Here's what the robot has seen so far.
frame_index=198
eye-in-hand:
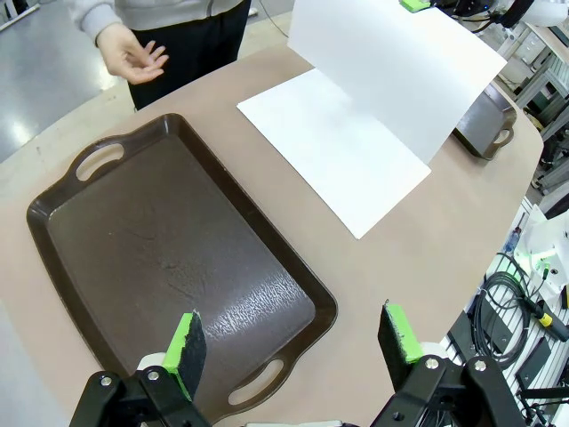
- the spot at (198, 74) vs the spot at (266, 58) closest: spot at (266, 58)
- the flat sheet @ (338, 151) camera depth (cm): 52.0
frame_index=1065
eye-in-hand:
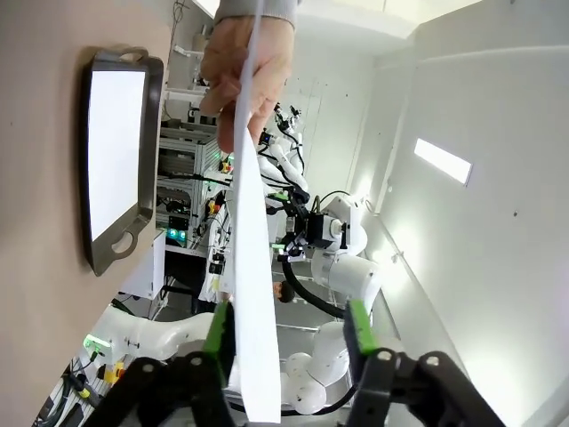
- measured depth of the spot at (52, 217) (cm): 38.9
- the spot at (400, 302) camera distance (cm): 311.6
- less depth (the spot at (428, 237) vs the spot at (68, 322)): spot at (68, 322)
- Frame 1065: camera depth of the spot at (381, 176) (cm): 428.8
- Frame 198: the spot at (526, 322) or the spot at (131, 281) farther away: spot at (526, 322)
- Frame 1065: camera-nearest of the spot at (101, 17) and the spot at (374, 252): spot at (101, 17)
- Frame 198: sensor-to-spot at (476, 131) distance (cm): 61.0
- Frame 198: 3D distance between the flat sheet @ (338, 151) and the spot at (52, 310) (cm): 50.3
